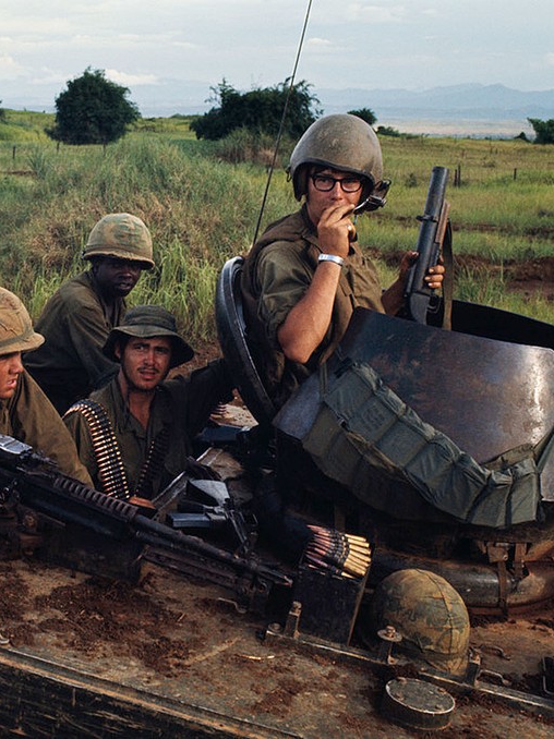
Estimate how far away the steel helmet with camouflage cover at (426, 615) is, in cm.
279.9
